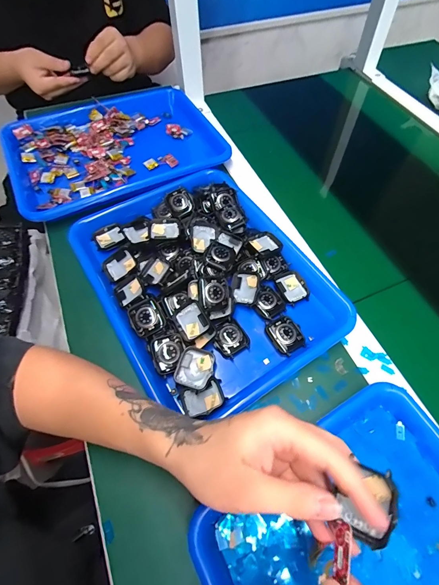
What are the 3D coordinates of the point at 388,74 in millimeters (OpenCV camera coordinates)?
(402, -513, 696)

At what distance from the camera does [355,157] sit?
1.000 meters

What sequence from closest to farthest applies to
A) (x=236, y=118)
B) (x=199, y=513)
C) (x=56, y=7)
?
(x=199, y=513), (x=236, y=118), (x=56, y=7)

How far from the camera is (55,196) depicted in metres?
0.483

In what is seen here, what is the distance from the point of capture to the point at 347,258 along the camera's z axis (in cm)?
122.3

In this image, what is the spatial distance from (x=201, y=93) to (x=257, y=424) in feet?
2.072

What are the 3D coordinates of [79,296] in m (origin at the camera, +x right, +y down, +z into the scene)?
(-0.196, 0.007, 0.458)

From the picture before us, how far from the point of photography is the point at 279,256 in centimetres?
40.8

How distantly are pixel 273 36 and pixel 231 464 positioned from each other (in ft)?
4.683

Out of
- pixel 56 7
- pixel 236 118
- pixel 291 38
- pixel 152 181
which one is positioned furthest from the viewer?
pixel 291 38

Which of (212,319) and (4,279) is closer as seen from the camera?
(212,319)

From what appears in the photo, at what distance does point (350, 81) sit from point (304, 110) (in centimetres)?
12.2

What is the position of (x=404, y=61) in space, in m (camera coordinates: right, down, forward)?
(0.469, -0.580, 0.737)

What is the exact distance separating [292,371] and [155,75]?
0.816 metres

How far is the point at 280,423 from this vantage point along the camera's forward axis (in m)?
0.199

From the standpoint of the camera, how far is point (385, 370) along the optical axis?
0.347 m

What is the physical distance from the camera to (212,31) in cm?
105.0

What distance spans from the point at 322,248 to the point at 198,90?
811 millimetres

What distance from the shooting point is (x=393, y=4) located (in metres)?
0.601

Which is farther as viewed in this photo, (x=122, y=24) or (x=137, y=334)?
(x=122, y=24)

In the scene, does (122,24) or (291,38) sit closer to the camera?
(122,24)

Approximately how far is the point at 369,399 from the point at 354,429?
0.036 meters

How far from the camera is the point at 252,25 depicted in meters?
1.072
